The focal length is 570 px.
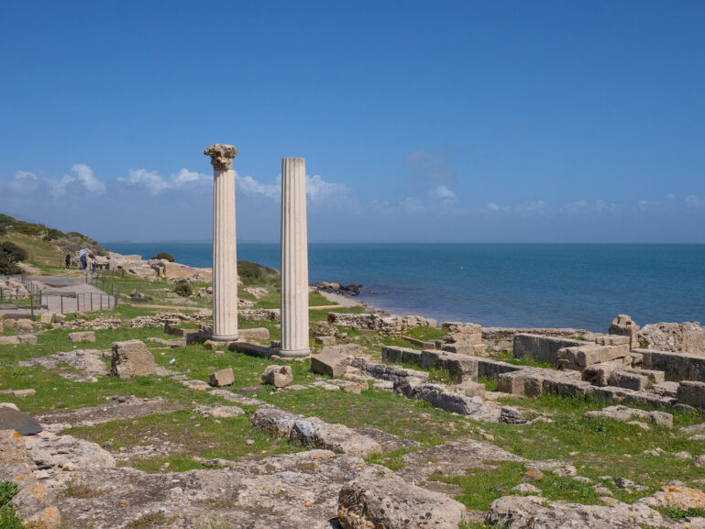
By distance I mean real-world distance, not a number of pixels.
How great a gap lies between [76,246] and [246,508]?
61554mm

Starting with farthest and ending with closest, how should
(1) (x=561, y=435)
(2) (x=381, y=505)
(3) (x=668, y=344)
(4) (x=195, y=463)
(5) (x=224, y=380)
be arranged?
(3) (x=668, y=344) → (5) (x=224, y=380) → (1) (x=561, y=435) → (4) (x=195, y=463) → (2) (x=381, y=505)

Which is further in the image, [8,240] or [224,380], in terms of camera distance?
[8,240]

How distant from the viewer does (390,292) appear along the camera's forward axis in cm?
6427

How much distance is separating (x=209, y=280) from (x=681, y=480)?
40.3m

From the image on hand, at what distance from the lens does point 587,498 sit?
6.29 m

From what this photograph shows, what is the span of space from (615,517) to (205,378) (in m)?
9.81

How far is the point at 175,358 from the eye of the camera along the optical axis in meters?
15.2

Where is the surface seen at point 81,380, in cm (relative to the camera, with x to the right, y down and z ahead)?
(-590, 254, 1238)

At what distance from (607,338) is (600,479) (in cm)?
1371

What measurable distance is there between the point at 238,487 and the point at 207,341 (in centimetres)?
1182

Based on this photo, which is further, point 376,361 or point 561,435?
point 376,361

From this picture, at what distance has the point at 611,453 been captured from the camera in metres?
8.76

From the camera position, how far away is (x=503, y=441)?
9.24m

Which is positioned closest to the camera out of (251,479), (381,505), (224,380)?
(381,505)

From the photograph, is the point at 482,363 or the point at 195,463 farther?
the point at 482,363

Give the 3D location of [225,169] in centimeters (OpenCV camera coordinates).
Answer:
(-382, -285, 1700)

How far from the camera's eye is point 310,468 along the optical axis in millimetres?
6700

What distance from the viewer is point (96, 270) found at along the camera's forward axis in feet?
138

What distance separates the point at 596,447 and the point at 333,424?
14.1ft

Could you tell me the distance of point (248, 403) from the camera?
1055 cm

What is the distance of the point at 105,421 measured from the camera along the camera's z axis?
925 centimetres

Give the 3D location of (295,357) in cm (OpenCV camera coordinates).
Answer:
(-152, 249, 1518)
